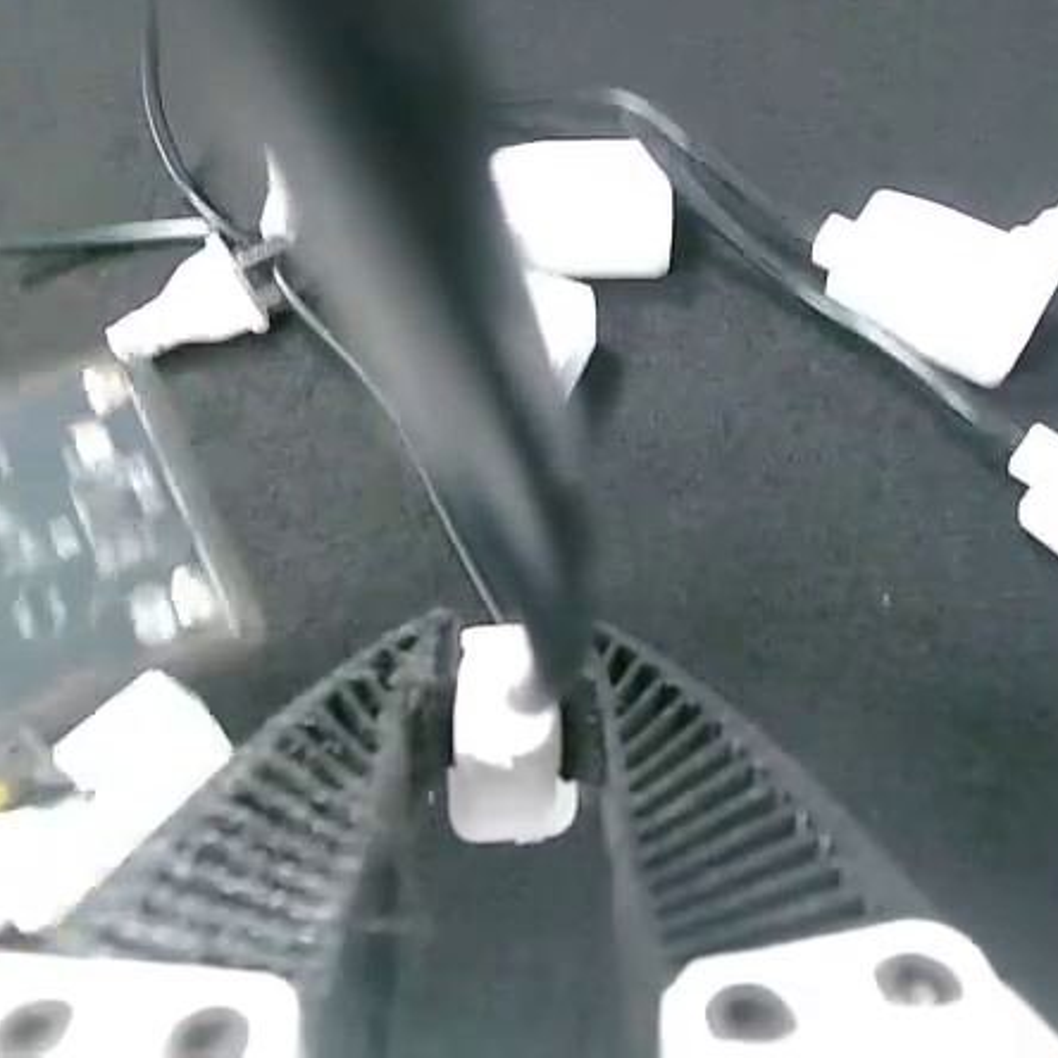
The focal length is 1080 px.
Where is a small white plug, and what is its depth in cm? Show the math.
Location: (503, 787)
Edge pixels: (453, 735), (561, 735)
Size in the image = 561 − 453 = 108 px
Actual size ≈ 1.2 cm
Distance = focal length × actual size ÷ size in the image = 1080 × 1.2 ÷ 108 = 12.0 cm
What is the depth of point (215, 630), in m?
0.25
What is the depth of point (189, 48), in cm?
32.6
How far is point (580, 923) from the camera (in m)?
0.22
